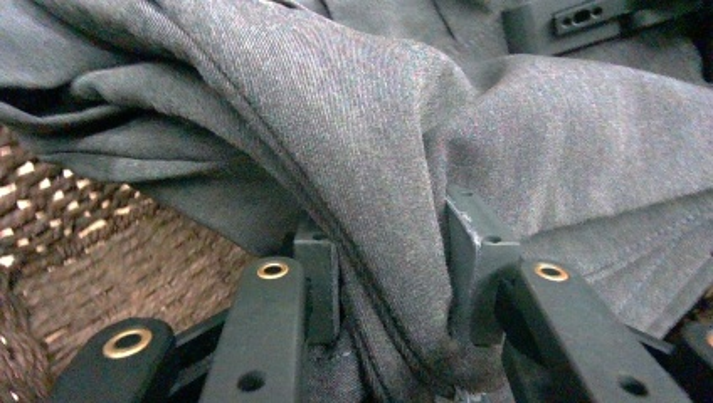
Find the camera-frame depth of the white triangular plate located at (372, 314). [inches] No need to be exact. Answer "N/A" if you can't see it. N/A
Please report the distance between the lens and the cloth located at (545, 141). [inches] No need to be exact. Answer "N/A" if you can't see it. 4
